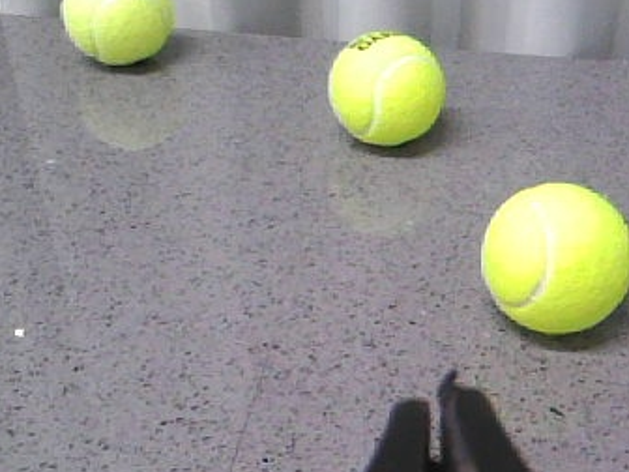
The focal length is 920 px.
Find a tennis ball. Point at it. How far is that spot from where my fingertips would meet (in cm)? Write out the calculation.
Where the fingertips would meet: at (448, 463), depth ≈ 11.7 cm
Tennis ball: at (556, 251), depth ≈ 37.8 cm
Forward = object depth - fingertip depth = 37.8 - 11.7 = 26.1 cm
Right of the fingertips ≈ 5.1 cm
Down from the fingertips ≈ -1.5 cm
Total distance = sqrt(forward^2 + right^2 + down^2) = sqrt(26.1^2 + 5.1^2 + (-1.5)^2) = 26.6 cm
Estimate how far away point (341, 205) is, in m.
0.49
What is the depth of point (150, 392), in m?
0.37
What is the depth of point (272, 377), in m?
0.38
